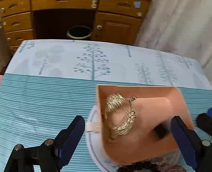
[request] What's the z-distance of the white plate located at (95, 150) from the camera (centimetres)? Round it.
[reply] About 19cm from the camera.
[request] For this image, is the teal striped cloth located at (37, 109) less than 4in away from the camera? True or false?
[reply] false
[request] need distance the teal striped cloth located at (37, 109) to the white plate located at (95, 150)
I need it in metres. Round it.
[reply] They're about 0.14m apart.
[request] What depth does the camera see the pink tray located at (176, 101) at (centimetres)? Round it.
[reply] Maybe 24cm.
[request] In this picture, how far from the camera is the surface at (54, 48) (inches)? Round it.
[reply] It's about 12in away.
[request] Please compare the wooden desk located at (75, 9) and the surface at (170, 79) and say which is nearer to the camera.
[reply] Should be the surface at (170, 79).
